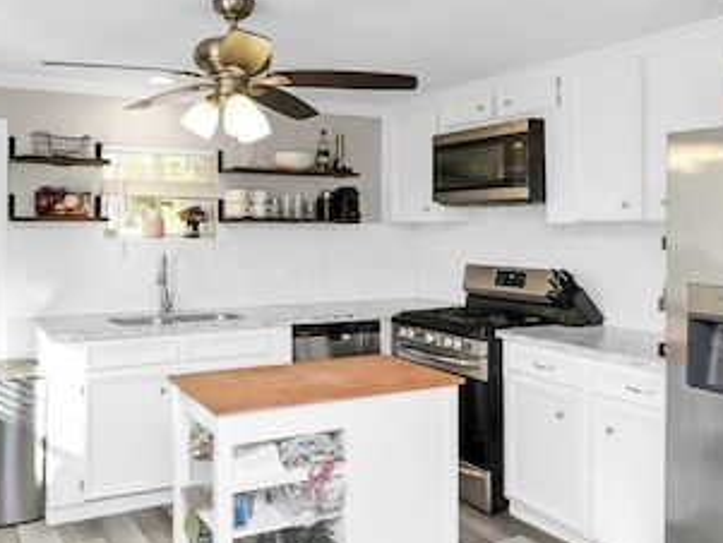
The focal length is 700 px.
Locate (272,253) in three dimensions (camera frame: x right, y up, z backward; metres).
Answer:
(-0.61, 0.13, -4.66)

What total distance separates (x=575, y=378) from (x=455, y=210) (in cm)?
161

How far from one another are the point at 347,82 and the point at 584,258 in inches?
84.3

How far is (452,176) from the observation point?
4358 millimetres

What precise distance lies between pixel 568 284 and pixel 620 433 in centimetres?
102

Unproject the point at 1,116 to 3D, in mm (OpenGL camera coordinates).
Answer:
(-2026, 871, -3656)

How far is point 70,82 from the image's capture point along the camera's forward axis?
3.81 meters

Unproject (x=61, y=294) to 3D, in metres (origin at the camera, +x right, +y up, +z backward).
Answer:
(-1.75, -0.13, -3.89)

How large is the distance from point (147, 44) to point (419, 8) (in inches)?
49.1

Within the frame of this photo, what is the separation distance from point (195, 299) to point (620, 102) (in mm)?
2600

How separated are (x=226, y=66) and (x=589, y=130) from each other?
2026 mm

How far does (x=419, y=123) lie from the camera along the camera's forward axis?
476 cm

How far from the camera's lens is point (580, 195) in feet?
12.2

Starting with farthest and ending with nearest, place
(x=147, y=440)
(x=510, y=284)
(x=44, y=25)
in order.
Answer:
(x=510, y=284) → (x=147, y=440) → (x=44, y=25)

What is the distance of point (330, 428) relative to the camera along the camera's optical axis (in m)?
2.49

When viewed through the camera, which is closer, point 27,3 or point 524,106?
point 27,3

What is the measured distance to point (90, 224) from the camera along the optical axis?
3960 millimetres

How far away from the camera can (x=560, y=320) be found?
3.99 meters

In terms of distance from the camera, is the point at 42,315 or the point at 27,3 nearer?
the point at 27,3

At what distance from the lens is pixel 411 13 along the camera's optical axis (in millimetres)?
2872

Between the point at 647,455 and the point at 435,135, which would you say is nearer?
the point at 647,455

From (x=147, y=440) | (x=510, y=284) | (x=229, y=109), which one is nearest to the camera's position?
(x=229, y=109)

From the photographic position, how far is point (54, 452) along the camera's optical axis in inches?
135
